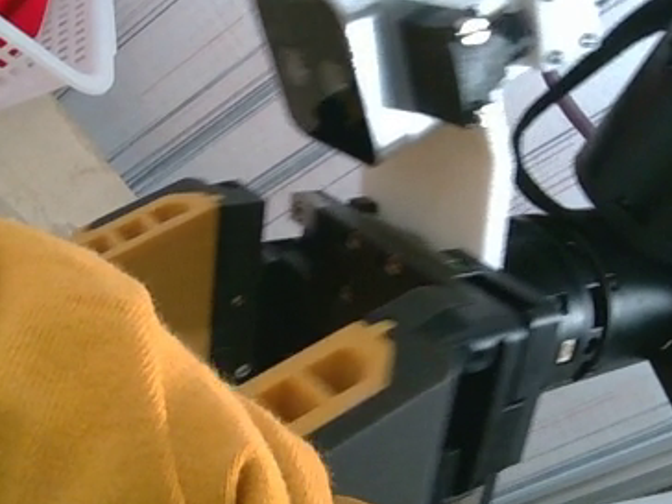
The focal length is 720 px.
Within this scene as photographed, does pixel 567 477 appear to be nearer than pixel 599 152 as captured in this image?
No

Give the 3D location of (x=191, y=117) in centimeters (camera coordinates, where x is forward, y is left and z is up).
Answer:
(66.3, 13.4, 12.4)

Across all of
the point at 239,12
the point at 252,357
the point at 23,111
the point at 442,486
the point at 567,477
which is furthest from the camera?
the point at 567,477

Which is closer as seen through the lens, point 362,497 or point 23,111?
point 362,497

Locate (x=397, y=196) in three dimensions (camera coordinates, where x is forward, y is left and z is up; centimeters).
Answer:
(19.3, -1.6, 1.5)

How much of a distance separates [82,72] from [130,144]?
248mm

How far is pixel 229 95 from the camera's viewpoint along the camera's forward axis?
0.652 meters

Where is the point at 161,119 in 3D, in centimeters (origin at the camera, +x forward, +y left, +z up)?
(66.5, 16.3, 12.4)

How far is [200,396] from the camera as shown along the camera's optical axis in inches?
2.52

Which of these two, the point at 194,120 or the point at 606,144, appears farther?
the point at 194,120

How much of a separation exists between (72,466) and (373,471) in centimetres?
7.1

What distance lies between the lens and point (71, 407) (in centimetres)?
6.3

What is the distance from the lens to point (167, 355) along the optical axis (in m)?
0.066

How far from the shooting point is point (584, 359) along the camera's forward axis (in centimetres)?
21.1

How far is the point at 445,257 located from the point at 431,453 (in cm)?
5.7

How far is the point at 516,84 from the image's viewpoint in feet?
2.050

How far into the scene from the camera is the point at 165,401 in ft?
0.208

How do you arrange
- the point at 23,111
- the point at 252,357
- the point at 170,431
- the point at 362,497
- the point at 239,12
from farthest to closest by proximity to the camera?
the point at 239,12 > the point at 23,111 > the point at 252,357 > the point at 362,497 > the point at 170,431

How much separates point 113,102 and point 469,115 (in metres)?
0.568

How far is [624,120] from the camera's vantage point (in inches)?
7.97

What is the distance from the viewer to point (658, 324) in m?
0.225

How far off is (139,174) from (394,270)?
56.3 centimetres

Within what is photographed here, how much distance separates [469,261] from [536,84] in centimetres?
49.3
